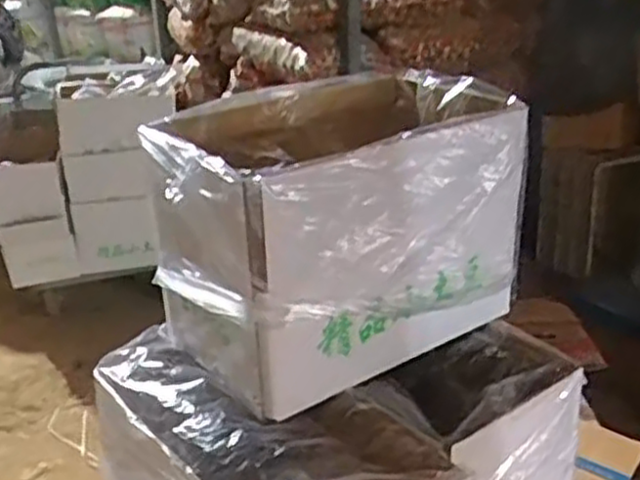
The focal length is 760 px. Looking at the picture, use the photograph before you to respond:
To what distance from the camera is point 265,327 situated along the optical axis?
0.83 m

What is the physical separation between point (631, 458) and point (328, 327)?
132.6cm

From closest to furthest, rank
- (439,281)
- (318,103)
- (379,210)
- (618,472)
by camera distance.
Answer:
(379,210) < (439,281) < (318,103) < (618,472)

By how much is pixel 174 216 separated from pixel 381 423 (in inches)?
13.15

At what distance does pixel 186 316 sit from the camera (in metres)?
1.01

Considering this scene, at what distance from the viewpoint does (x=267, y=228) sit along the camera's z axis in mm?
783

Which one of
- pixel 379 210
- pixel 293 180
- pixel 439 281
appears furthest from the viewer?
pixel 439 281

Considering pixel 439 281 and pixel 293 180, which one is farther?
pixel 439 281

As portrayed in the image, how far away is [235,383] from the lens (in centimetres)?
99.6

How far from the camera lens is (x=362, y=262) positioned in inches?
34.18

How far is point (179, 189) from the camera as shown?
84.0 cm

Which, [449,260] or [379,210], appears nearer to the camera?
[379,210]

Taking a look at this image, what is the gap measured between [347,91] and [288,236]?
324 millimetres

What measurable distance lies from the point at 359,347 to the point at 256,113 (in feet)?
1.14

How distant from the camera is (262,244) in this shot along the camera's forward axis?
0.79 metres

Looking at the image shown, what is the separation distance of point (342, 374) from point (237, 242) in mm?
243

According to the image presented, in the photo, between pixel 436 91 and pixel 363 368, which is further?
pixel 436 91

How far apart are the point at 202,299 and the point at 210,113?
0.860 ft

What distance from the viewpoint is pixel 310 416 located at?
34.79 inches

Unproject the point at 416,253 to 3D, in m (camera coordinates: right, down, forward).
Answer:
(0.117, 0.017, 0.928)

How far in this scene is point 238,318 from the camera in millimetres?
824

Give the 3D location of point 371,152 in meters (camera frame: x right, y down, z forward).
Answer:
(0.056, -0.094, 0.825)

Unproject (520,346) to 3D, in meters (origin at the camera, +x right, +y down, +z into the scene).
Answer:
(0.270, 0.144, 1.034)
